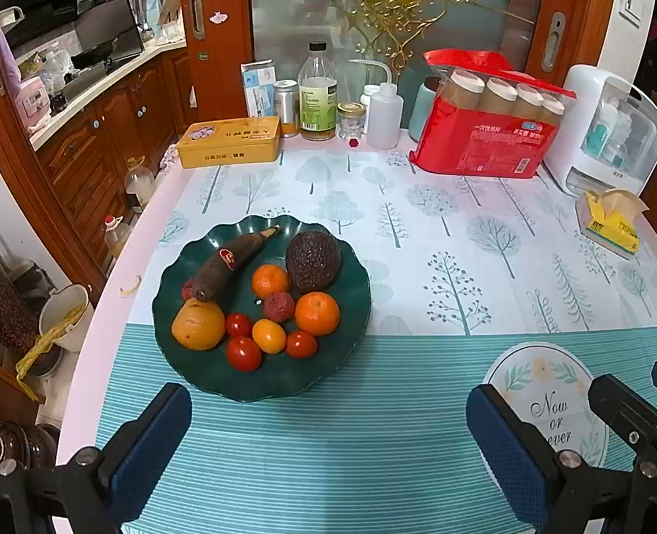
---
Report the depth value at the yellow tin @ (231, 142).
0.525 meters
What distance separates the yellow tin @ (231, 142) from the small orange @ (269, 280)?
0.315 meters
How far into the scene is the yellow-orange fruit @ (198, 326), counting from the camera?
0.291 meters
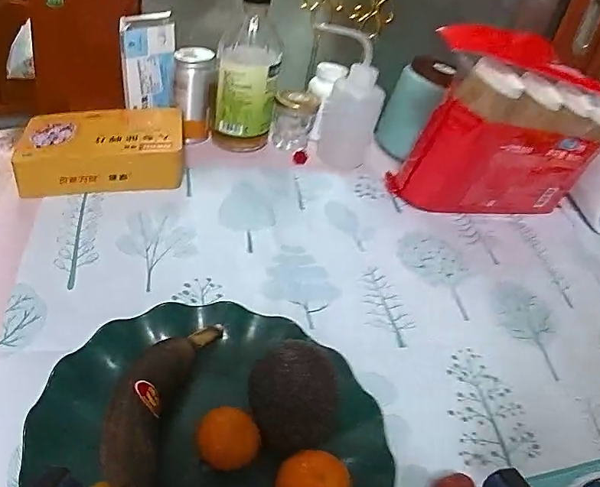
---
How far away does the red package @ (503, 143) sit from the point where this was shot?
0.468 meters
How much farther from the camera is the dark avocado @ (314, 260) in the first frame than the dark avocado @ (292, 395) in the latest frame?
0.069 meters
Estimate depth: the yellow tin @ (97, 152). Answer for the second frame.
0.438 meters
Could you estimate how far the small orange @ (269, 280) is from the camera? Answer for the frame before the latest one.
0.337 meters
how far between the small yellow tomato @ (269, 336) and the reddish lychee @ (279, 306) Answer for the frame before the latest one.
0.032 meters
